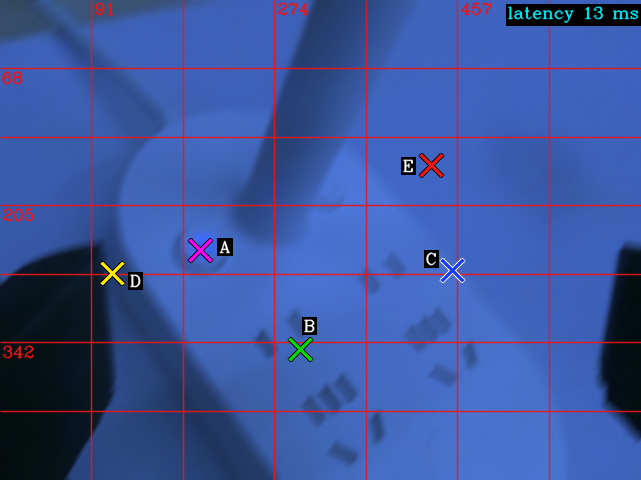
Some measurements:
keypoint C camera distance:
225 mm
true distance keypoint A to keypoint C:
88 mm
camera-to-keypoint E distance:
298 mm
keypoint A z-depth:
195 mm
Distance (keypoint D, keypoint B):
72 mm
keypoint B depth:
189 mm
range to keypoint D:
214 mm
